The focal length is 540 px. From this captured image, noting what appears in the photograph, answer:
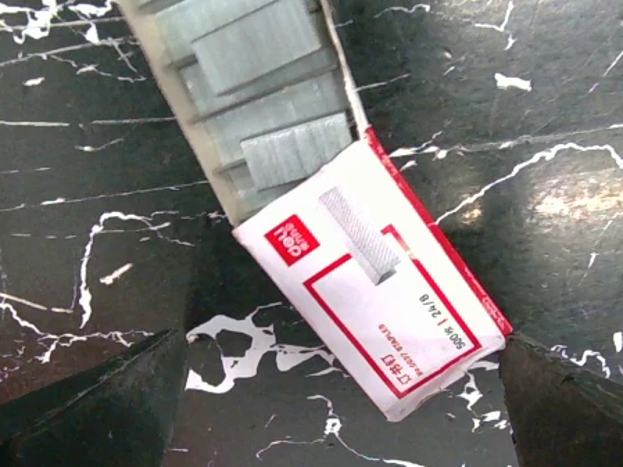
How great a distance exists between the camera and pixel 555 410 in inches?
4.13

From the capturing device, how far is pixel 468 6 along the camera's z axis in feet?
0.40

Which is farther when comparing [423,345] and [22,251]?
[22,251]

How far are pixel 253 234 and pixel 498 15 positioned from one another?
7.4 centimetres

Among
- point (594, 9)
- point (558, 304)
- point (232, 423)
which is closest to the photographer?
point (594, 9)

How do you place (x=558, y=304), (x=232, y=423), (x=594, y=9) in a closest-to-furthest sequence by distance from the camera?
(x=594, y=9) → (x=558, y=304) → (x=232, y=423)

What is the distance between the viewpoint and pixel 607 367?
146 mm

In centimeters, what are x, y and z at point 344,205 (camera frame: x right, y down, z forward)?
(0.8, -0.6, 12.5)

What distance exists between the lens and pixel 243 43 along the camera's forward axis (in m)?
0.12

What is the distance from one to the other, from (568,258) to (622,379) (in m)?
0.04

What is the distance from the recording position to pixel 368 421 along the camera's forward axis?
0.16 metres

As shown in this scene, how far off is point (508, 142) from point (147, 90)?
88mm

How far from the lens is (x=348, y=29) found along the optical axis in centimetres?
12.6

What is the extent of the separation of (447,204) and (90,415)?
93 millimetres

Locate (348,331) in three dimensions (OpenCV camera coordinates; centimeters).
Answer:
(0.9, 2.5, 13.4)

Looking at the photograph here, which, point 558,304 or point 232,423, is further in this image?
point 232,423

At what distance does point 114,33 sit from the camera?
0.13 m

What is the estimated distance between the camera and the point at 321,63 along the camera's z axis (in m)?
0.12

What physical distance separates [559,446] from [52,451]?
0.303 ft

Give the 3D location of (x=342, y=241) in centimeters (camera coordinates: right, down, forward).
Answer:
(0.7, 0.2, 12.7)

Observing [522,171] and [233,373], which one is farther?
[233,373]

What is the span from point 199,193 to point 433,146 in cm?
6.1

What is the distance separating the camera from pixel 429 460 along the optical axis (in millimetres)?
163
